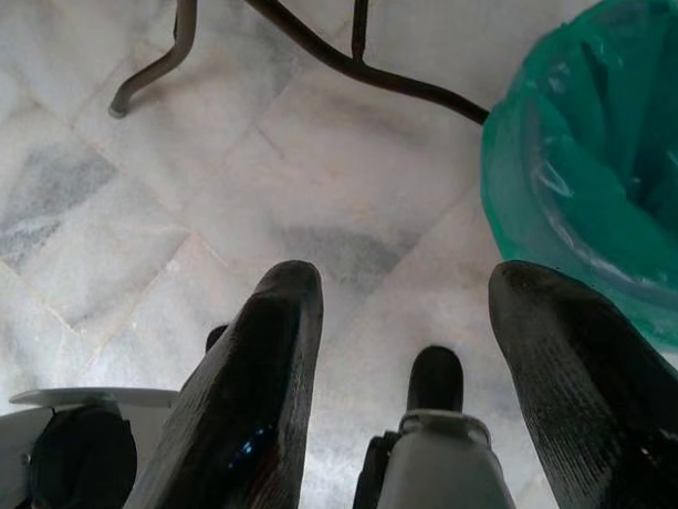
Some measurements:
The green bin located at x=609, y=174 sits 362 mm from the camera.
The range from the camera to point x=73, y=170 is 769 mm.
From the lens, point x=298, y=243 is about 674 mm away.
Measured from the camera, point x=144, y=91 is 766 mm away.
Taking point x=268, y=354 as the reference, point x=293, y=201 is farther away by 622 mm.
